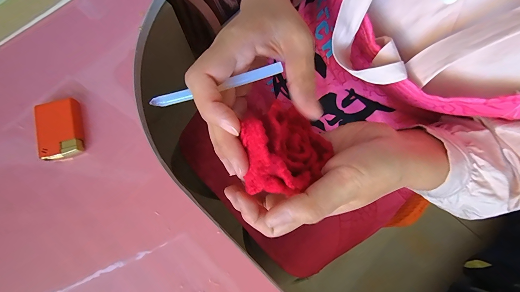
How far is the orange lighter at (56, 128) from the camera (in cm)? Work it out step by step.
Edges: (59, 99), (59, 159)
True span ≈ 5.9 cm
Span in pixels = 159 - 99 = 60 px
Focal length ≈ 260 px
Depth = focal length · true span / span in pixels = 260 · 5.9 / 60 = 25.6 cm
